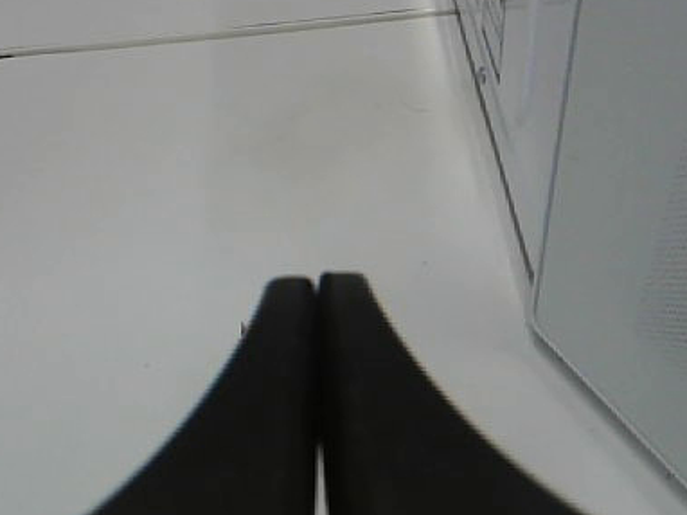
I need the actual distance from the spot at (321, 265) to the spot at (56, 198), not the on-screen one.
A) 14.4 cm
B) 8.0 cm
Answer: A
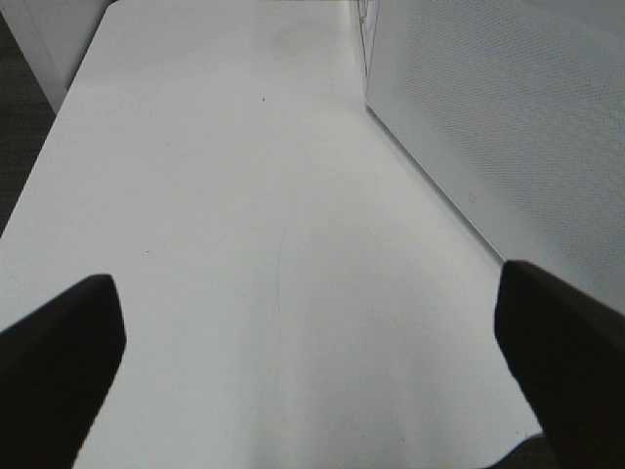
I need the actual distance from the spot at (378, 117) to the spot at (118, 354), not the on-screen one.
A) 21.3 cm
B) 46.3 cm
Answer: B
